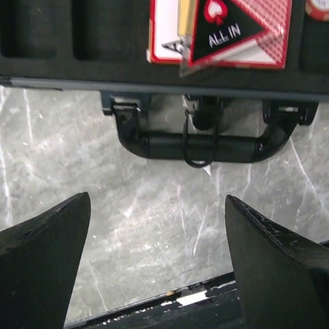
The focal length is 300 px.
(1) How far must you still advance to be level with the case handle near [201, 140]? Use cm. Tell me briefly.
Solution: Roughly 9.1 cm.
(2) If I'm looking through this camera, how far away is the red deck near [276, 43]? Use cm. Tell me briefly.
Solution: It's about 19.2 cm away.
